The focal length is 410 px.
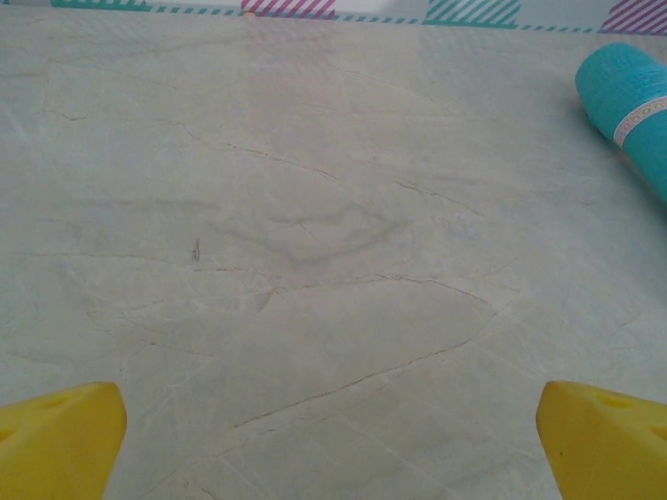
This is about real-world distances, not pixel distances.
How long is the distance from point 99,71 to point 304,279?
22.8cm

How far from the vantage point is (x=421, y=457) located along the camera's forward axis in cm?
14.1

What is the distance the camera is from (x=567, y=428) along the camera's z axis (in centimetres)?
8.3

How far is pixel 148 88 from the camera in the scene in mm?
275

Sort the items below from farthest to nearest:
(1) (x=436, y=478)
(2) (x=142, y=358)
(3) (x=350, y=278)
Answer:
(3) (x=350, y=278) → (2) (x=142, y=358) → (1) (x=436, y=478)

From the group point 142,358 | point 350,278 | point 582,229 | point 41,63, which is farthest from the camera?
point 41,63

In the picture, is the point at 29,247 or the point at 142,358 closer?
the point at 142,358

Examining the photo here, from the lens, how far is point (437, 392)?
6.14 inches

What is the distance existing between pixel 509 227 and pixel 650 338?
7.7cm

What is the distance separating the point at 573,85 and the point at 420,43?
12.4cm

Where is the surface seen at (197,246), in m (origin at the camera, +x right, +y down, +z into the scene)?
(-0.061, -0.002, 0.193)

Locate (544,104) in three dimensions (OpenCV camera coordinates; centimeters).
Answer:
(15.5, -10.5, 28.9)

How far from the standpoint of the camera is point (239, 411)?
147mm

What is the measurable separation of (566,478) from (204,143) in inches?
8.97

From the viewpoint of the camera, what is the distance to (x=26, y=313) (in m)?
0.167

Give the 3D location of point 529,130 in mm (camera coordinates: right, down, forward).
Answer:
(134, -80, 269)

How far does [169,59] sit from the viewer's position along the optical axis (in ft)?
0.984

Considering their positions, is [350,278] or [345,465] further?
[350,278]

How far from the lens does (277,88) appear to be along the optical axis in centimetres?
28.3

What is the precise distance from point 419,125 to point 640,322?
0.533 ft

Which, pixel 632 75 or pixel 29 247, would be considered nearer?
pixel 29 247

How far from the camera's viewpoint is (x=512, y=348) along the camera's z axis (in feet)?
0.555

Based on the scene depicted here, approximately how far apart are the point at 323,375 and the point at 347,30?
11.95 inches
